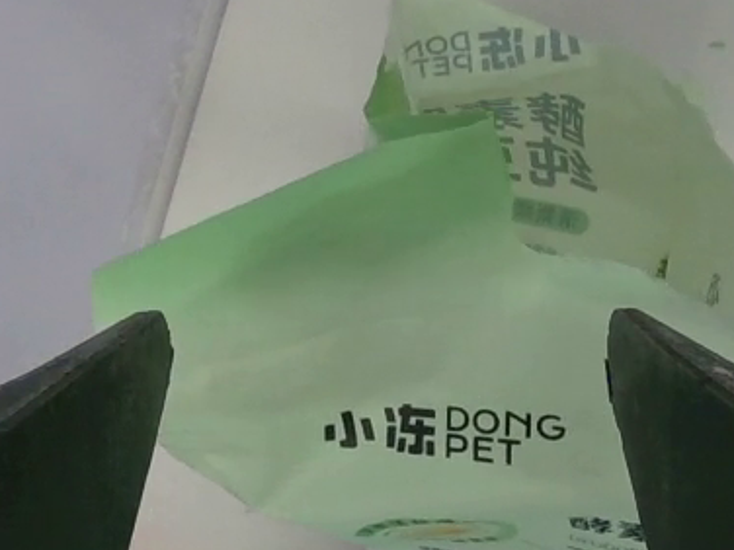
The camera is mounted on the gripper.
The nearer to the camera, of the surface at (143,293) and the surface at (63,266), is the surface at (143,293).
The nearer to the camera, of the surface at (451,523) and the surface at (479,90), is the surface at (451,523).
The nearer to the camera, of the surface at (40,309) and the surface at (709,112), is the surface at (709,112).
The real-world distance between the surface at (143,293) and the surface at (479,90) is approximately 5.3 in.
From the lens, the surface at (282,297) is about 7.2 in away.
Straight-line distance, the surface at (63,266) to the surface at (709,112): 16.4 in.
